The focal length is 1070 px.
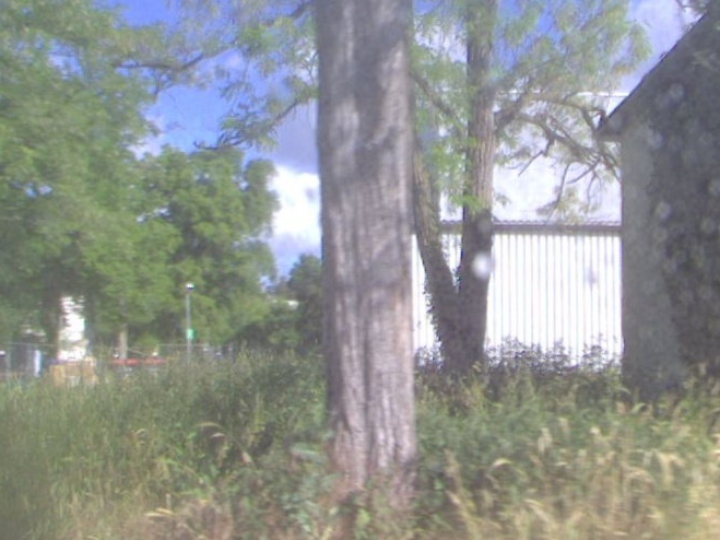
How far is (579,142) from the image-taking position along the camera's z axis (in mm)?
18428

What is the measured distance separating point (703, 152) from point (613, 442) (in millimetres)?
6889

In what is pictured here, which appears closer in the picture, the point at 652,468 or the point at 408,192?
the point at 652,468

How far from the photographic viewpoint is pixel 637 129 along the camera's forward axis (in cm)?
1516

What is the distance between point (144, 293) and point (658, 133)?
40.2 m

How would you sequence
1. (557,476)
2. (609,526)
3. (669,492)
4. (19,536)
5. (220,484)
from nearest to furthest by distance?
1. (669,492)
2. (609,526)
3. (557,476)
4. (220,484)
5. (19,536)

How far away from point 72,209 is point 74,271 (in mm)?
14807

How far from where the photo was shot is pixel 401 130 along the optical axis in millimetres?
5240

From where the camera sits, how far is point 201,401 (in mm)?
8312

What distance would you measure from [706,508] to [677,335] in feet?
30.8

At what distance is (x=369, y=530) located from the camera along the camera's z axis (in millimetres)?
5234

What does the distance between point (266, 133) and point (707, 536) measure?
8.96 m

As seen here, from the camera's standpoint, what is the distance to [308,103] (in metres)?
5.31

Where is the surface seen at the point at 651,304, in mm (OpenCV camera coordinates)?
(3982, 455, 14456)

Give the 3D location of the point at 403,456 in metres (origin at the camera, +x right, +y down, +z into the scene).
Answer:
(0.22, 0.91, 5.37)

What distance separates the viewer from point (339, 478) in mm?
4869

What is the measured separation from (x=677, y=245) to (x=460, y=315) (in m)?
2.94

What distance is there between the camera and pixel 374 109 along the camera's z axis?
529cm

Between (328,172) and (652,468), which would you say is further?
(328,172)

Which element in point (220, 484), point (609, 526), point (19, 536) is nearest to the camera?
point (609, 526)

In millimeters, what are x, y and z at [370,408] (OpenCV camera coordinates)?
(59, 666, 5339)

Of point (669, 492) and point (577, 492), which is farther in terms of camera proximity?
point (577, 492)

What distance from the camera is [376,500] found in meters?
5.24
